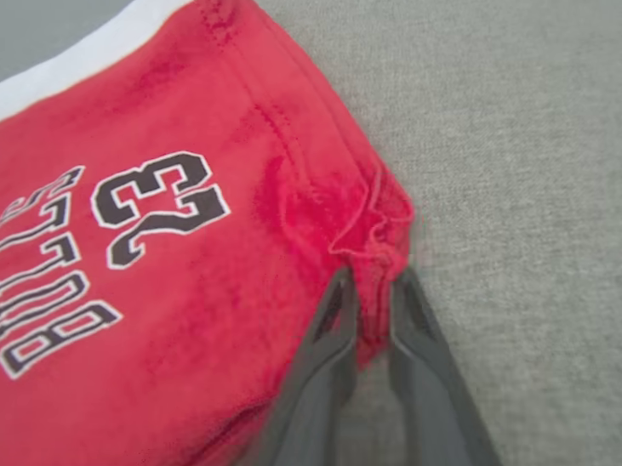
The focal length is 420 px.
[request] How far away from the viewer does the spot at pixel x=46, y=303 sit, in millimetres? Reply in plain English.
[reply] The camera sees the spot at pixel x=46, y=303 at a depth of 105 mm.
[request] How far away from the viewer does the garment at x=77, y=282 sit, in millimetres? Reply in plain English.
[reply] The camera sees the garment at x=77, y=282 at a depth of 106 mm.
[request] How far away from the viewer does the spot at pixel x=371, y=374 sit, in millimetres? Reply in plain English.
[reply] The camera sees the spot at pixel x=371, y=374 at a depth of 88 mm.
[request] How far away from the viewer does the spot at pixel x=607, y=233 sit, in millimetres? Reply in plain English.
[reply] The camera sees the spot at pixel x=607, y=233 at a depth of 87 mm.
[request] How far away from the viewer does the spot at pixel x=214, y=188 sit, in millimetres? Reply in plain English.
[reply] The camera sees the spot at pixel x=214, y=188 at a depth of 113 mm.
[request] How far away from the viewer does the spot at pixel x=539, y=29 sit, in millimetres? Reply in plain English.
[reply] The camera sees the spot at pixel x=539, y=29 at a depth of 129 mm.
